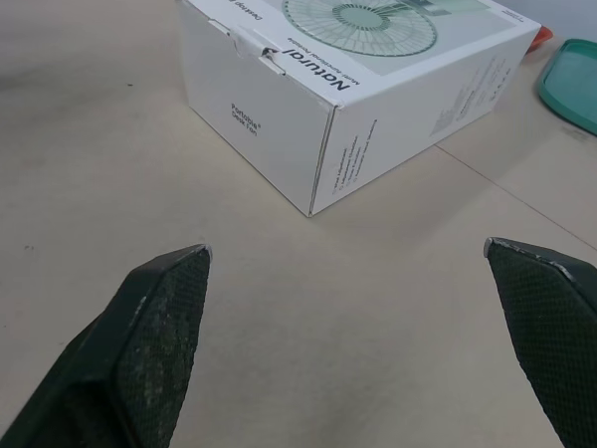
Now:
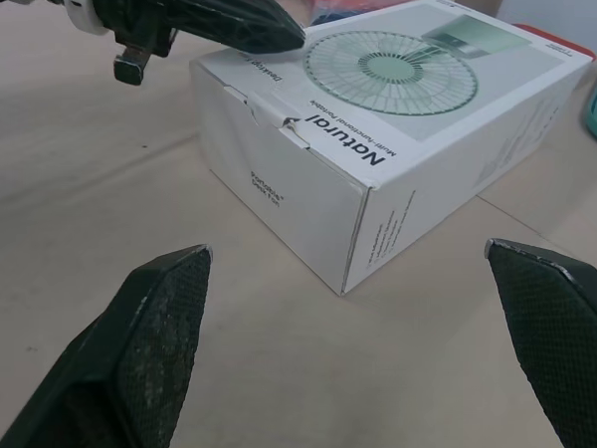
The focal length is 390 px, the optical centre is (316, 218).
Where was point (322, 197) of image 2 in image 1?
[295, 120]
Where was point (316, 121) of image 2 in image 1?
[292, 54]
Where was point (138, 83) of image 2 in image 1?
moved
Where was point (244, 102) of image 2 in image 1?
[227, 34]
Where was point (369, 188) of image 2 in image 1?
[335, 107]
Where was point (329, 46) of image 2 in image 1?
out of view
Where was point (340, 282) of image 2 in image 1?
[308, 202]
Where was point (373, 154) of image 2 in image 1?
[340, 82]
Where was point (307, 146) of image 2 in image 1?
[283, 73]
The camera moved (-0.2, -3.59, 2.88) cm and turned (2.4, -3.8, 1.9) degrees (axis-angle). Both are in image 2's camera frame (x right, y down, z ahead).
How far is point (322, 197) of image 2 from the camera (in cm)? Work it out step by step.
In image 1: (295, 120)
Lens distortion: small
Corrected for the turn = (295, 120) rotated by (-2.4, 3.8, -1.9) degrees = (318, 138)
Parallax in y = 138 − 197 = -59 px
Pixels from centre = 138 − 218 = -80 px
Depth = (focal length × move down − pixels from centre × move ahead) / parallax = (390 × (-3.59) − (-80) × 2.88) / (-59) = (-1400.1 − (-230.4)) / (-59) = -1169.7 / (-59) = 19.8 cm
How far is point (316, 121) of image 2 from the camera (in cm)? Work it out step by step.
In image 1: (292, 54)
Lens distortion: small
Corrected for the turn = (292, 54) rotated by (-2.4, 3.8, -1.9) degrees = (313, 74)
Parallax in y = 74 − 121 = -47 px
Pixels from centre = 74 − 218 = -144 px
Depth = (focal length × move down − pixels from centre × move ahead) / parallax = (390 × (-3.59) − (-144) × 2.88) / (-47) = (-1400.1 − (-414.72)) / (-47) = -985.38 / (-47) = 21.0 cm
